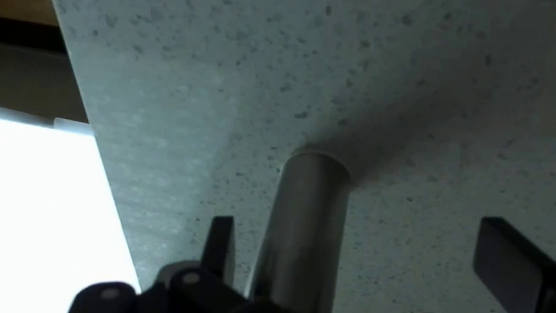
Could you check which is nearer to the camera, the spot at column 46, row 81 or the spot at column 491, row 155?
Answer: The spot at column 491, row 155
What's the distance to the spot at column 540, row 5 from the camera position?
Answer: 145 millimeters
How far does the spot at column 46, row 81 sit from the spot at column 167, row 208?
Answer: 1199 millimeters
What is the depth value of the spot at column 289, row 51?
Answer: 173 millimeters
